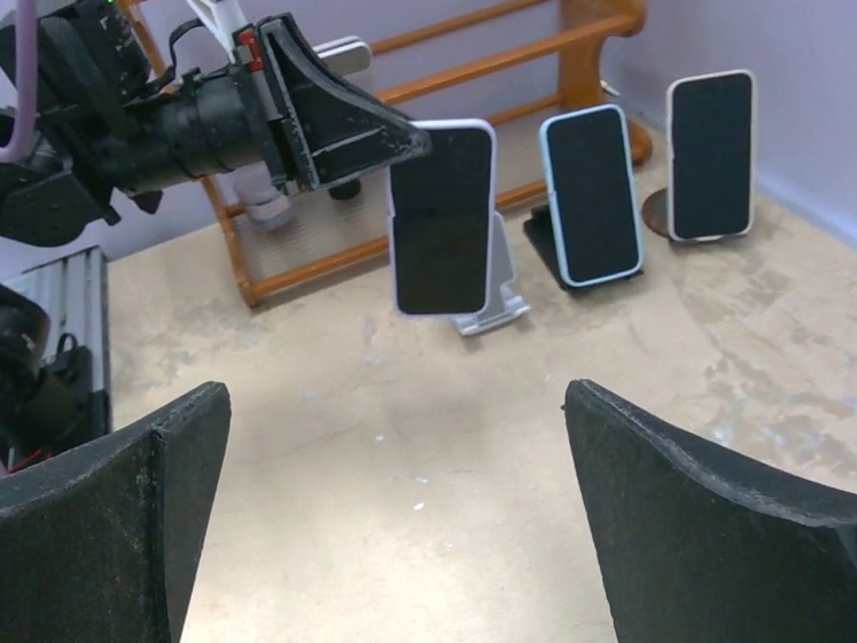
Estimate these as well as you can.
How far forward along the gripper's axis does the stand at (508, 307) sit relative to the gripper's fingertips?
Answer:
10.7 inches.
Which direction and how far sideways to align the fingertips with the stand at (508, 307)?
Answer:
3.9 inches right.
